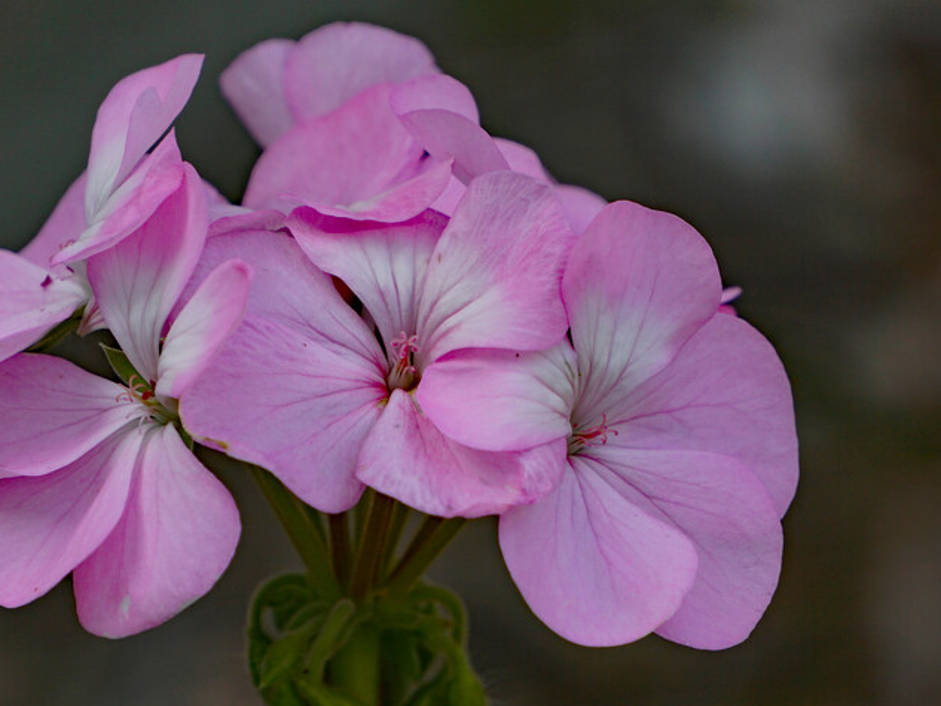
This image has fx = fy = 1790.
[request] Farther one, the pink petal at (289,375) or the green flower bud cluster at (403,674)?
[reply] the green flower bud cluster
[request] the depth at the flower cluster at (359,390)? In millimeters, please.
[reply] 160 mm
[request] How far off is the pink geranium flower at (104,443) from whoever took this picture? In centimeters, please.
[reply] 16.6 cm
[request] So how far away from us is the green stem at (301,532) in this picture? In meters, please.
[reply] 0.173 m
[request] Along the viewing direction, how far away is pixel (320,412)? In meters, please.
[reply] 0.156 m
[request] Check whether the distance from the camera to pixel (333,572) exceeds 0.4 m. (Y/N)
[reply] N
